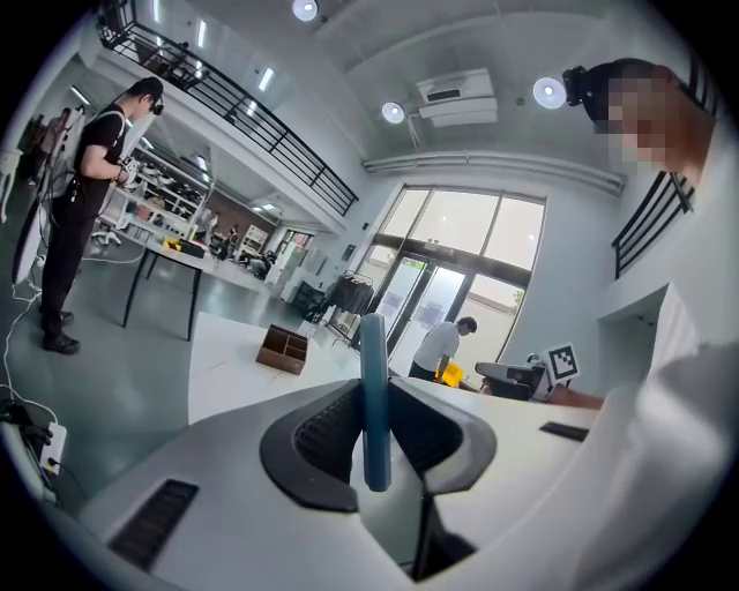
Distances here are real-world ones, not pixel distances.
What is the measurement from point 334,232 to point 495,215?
3.97 metres

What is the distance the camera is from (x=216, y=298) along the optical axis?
2.34 meters

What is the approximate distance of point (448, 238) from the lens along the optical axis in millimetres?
3324

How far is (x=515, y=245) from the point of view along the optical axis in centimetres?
253.9

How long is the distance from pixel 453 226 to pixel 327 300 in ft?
10.39

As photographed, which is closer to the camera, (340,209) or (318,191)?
(318,191)

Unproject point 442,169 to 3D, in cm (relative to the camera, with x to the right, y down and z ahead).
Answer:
(169.2, -300.8, 350.7)

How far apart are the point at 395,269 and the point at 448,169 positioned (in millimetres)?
2773

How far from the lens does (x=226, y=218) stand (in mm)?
4901

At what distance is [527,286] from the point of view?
2.27m

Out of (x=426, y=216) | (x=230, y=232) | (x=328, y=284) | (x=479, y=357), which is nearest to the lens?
(x=479, y=357)

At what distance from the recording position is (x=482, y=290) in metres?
2.73

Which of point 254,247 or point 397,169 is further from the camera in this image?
point 254,247

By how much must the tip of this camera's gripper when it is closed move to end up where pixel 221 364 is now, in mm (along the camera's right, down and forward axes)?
(-520, 185, 349)

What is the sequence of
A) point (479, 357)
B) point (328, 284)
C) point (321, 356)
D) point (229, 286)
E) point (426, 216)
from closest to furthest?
1. point (321, 356)
2. point (479, 357)
3. point (229, 286)
4. point (426, 216)
5. point (328, 284)

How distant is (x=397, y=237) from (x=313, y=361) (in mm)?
3685

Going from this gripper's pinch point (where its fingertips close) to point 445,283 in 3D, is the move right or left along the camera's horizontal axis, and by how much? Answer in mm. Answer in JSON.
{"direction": "right", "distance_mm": 1351}

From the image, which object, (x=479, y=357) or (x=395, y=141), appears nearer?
(x=479, y=357)

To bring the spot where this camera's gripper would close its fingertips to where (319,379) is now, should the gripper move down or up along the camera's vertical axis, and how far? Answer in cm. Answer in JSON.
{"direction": "down", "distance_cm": 33.6}

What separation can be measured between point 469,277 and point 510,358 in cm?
151.4

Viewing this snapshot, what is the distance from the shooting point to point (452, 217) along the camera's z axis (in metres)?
3.41

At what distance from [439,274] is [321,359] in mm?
2902

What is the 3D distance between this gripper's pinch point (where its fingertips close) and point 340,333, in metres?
4.01

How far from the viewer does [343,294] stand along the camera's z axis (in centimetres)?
364.6

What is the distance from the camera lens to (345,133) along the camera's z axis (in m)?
3.75

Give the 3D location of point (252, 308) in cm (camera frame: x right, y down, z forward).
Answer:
(-222.7, 27.5, 287.1)

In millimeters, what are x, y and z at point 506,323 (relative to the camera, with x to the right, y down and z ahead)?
(2121, 473, 2354)
